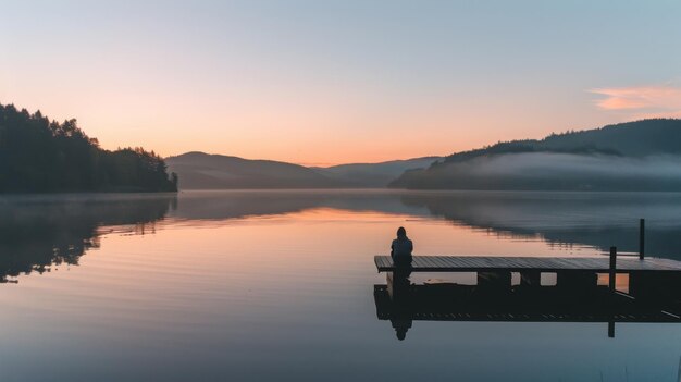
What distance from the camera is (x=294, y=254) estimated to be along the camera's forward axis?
40594mm

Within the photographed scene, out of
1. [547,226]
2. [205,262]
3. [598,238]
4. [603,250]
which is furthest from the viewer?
[547,226]

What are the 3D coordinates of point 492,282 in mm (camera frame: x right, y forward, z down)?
(6783, 25688, 4085)

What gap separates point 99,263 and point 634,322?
1142 inches

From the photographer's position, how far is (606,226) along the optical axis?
2763 inches

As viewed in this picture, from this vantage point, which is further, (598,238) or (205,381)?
(598,238)

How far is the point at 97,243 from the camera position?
4703cm

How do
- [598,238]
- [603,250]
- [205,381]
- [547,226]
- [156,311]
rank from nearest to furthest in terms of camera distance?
[205,381] → [156,311] → [603,250] → [598,238] → [547,226]

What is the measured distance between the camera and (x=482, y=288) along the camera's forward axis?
25.8m

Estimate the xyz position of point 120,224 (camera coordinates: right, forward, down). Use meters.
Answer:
(-26.07, 68.00, 3.99)

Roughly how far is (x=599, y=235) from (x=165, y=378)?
53.2 m

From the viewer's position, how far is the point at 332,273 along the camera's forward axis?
3219 centimetres

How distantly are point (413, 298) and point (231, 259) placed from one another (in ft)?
53.1

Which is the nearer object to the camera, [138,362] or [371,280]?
[138,362]

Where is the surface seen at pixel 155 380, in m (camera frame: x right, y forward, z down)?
(-4.66, 14.43, 4.75)

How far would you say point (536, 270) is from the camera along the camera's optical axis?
24.6m

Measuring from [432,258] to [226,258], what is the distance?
16530 mm

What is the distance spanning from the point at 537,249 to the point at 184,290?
27994 mm

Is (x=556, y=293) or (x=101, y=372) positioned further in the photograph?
(x=556, y=293)

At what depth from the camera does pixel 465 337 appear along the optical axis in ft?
63.0

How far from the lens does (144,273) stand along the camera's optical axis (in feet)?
104

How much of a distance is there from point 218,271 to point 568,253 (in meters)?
25.4

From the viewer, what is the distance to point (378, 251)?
1690 inches
